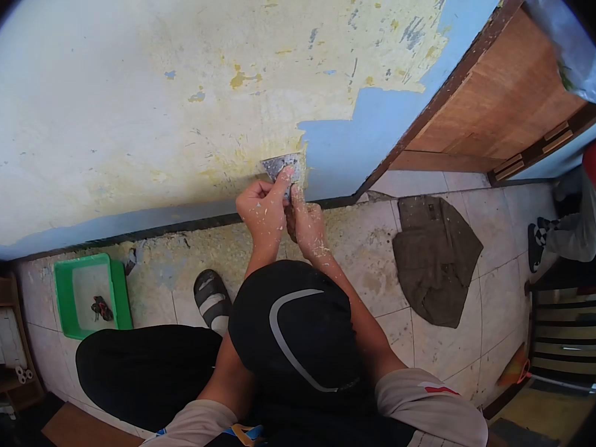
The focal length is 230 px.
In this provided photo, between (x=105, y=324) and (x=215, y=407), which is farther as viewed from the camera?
(x=105, y=324)

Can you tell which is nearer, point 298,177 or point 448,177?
point 298,177

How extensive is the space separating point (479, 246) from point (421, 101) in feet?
2.87

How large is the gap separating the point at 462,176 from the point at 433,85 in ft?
2.76

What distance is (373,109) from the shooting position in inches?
10.70

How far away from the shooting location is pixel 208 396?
24.9 cm

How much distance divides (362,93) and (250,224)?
0.850ft

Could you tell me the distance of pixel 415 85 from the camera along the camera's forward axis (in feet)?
0.73

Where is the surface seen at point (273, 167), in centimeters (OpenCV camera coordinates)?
(-4.1, -9.3, 37.1)

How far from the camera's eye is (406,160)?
71.7 cm

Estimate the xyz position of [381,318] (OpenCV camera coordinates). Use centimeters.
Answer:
(28.5, 32.0, 69.3)

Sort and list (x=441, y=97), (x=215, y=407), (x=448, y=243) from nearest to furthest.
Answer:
(x=215, y=407)
(x=441, y=97)
(x=448, y=243)

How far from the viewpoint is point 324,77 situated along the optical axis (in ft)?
0.68

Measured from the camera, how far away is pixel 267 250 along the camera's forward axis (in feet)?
1.17

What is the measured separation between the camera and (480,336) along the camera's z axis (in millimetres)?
700

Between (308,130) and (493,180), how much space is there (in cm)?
118.2

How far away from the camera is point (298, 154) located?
1.189 ft

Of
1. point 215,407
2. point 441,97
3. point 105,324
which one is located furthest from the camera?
point 105,324

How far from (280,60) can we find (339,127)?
0.509ft

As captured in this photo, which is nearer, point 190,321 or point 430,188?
point 190,321

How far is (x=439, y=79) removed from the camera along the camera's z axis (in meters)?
0.21

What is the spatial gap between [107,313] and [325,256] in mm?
825

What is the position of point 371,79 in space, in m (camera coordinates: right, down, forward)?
(0.085, -0.164, 0.214)
